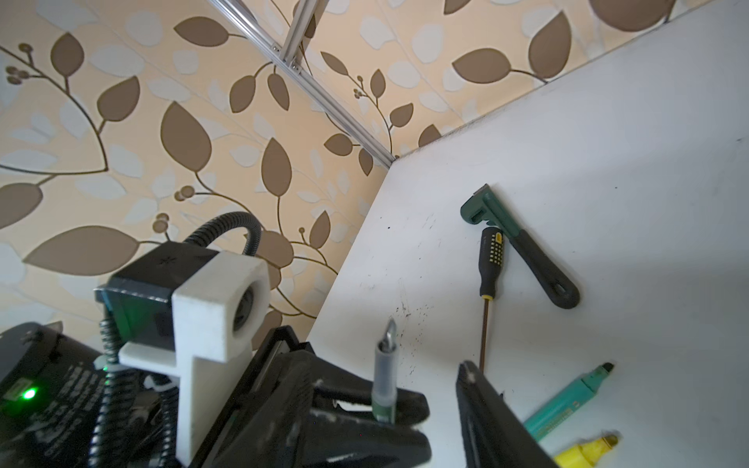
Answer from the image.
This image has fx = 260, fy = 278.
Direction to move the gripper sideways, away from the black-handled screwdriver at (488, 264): left.
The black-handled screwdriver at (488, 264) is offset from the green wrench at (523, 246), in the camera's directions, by 3.7 cm to the left, 2.2 cm down and 1.4 cm forward.
